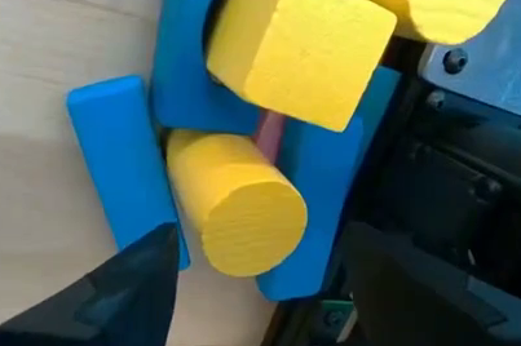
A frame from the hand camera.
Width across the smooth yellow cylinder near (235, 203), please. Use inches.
1.2
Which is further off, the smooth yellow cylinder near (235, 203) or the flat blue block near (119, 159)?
flat blue block
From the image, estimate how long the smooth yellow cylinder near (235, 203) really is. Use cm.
4.8
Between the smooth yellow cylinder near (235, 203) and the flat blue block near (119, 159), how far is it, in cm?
5.3
